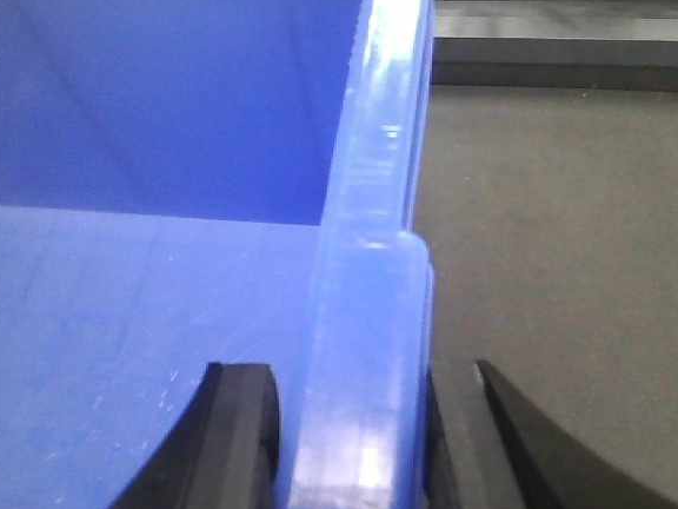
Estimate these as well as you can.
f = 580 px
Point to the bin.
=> [141, 332]
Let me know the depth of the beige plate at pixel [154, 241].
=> not in the image
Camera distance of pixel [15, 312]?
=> 30.6 cm
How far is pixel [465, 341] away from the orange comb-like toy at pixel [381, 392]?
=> not found
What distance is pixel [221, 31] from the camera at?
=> 22.7 cm
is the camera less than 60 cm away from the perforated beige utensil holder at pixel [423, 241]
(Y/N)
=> not in this picture
